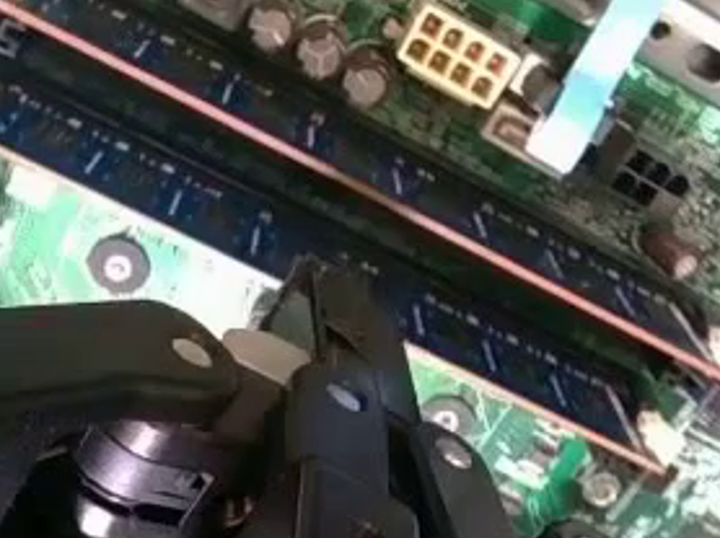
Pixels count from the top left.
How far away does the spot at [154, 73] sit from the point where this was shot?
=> The camera is 6 inches from the spot at [154, 73].
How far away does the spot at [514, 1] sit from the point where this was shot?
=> The camera is 7 inches from the spot at [514, 1].
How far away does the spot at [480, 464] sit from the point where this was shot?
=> The camera is 5 inches from the spot at [480, 464].
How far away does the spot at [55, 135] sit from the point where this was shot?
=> The camera is 7 inches from the spot at [55, 135].
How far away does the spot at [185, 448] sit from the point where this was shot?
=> The camera is 4 inches from the spot at [185, 448].
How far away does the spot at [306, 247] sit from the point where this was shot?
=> The camera is 7 inches from the spot at [306, 247].
